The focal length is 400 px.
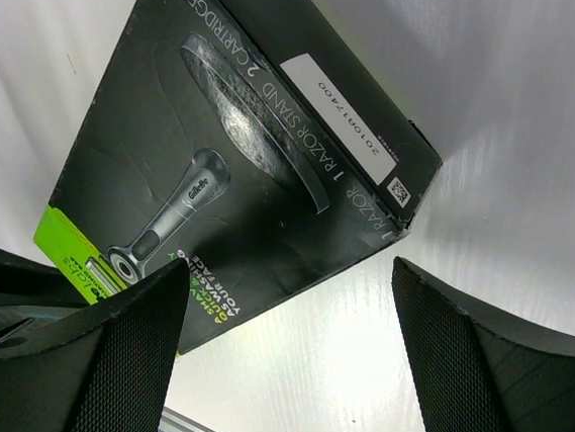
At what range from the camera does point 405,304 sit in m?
0.130

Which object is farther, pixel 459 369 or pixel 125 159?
pixel 125 159

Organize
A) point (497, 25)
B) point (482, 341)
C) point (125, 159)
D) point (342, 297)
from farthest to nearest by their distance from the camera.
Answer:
point (342, 297)
point (125, 159)
point (497, 25)
point (482, 341)

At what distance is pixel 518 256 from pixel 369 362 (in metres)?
0.098

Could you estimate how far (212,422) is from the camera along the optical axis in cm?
33.1

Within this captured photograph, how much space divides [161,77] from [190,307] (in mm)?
91

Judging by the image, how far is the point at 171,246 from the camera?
150mm

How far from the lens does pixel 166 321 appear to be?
0.123 metres

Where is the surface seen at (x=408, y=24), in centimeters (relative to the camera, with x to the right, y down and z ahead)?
(3.9, -6.2, 12.6)

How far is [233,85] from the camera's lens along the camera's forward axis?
0.104 metres

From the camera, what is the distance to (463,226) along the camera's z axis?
14.8 centimetres

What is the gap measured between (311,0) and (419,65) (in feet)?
0.142

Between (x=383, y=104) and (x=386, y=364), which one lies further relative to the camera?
(x=386, y=364)

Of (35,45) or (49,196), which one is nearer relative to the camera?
(35,45)

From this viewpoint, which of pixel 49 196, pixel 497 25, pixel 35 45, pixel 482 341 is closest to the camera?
pixel 482 341

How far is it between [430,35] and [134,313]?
12.0 cm

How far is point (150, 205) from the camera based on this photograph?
0.145 metres

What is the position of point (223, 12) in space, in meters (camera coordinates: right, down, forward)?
(-0.016, -0.050, 0.096)

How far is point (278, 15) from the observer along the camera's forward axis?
0.108 m

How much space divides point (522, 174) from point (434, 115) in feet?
0.116

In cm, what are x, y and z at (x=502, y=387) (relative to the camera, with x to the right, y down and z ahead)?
(3.9, 3.1, 7.1)

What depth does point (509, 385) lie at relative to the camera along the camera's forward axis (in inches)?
2.69
